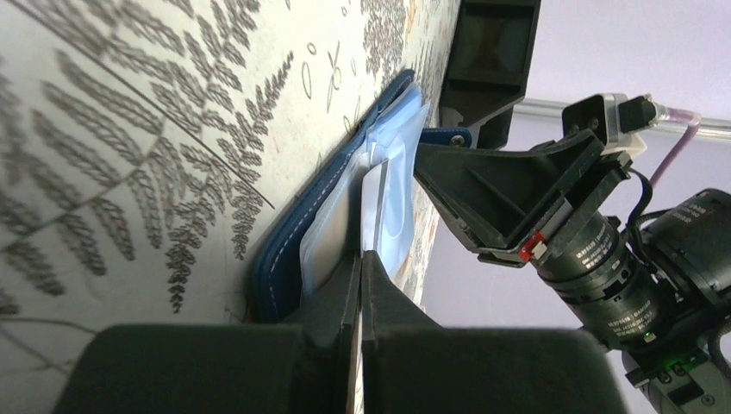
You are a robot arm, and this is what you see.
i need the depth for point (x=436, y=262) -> Depth: 29.0 inches.
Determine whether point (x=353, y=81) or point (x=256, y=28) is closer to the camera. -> Point (x=256, y=28) is closest.
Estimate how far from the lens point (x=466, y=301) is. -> Its depth is about 27.8 inches.
